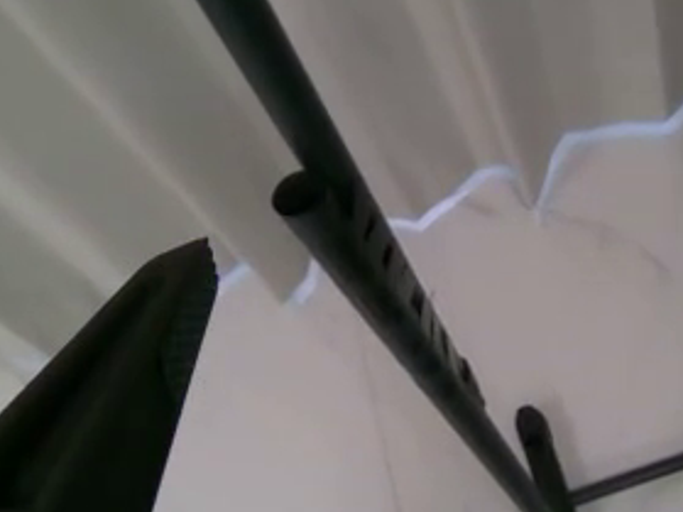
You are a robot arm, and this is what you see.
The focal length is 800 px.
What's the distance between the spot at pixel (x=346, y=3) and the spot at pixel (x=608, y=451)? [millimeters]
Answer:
roughly 624 millimeters
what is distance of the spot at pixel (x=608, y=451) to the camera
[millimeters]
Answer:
roughly 939 millimeters
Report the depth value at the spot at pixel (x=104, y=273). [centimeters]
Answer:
roughly 123.2 centimeters
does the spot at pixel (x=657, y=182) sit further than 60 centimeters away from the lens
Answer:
yes
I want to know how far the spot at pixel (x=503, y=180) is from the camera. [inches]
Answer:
roughly 46.9 inches
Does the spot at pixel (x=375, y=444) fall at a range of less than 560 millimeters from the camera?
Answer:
no
